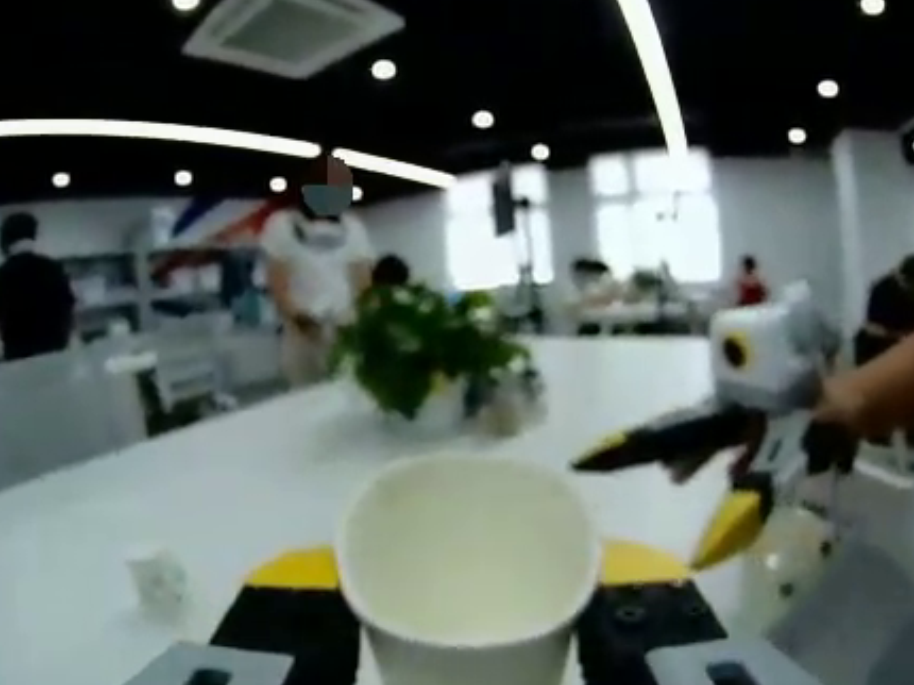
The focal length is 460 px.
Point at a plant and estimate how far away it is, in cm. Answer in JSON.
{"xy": [413, 341], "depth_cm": 77.8}
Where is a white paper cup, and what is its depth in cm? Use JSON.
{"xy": [428, 526], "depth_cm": 10.5}
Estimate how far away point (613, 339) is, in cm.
190.3
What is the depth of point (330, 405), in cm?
118.6
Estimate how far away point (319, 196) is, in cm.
162.0
